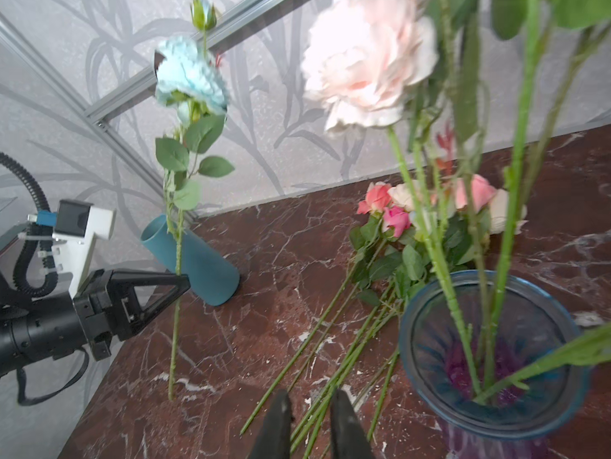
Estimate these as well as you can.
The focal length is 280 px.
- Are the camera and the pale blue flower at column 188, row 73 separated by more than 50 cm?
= nope
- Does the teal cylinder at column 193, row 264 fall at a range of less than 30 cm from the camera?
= nope
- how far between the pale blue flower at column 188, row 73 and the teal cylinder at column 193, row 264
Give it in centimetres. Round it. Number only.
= 37
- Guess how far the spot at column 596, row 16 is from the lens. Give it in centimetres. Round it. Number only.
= 11
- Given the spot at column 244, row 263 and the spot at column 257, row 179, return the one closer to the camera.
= spot at column 244, row 263
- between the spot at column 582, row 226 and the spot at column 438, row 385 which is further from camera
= spot at column 582, row 226
